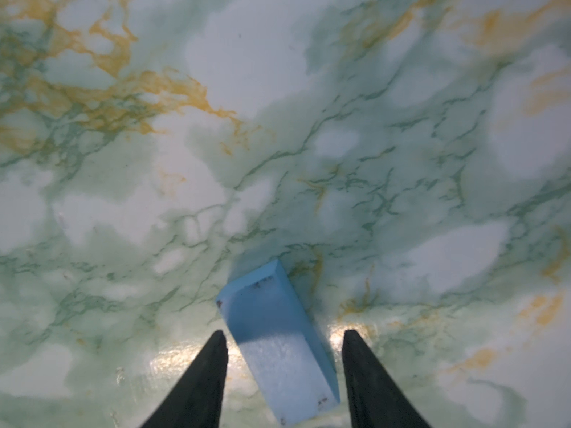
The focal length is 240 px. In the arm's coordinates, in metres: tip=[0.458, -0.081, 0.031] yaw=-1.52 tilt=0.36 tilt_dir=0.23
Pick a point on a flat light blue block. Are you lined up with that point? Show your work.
Flat light blue block: pixel (267, 305)
Spot straight below the gripper: (280, 344)
Offset right in the picture ~ -0.004 m
Offset up in the picture ~ 0.014 m
Picture right, in the arm's axes = (cos(yaw), sin(yaw)) = (cos(-1.52), sin(-1.52)) = (0.051, -0.999)
Picture up, in the arm's axes = (-sin(yaw), cos(yaw)) = (0.999, 0.051)
Move = offset right * picture right + offset up * picture up = -0.004 * (0.051, -0.999) + 0.014 * (0.999, 0.051) = (0.014, 0.005) m
Goal = tip + move = (0.458, -0.081) + (0.014, 0.005) = (0.472, -0.076) m
Length of the move = sqrt(0.014**2 + 0.005**2) = 0.015 m
Lined up (within 0.02 m)? 0.015 < 0.02, so yes
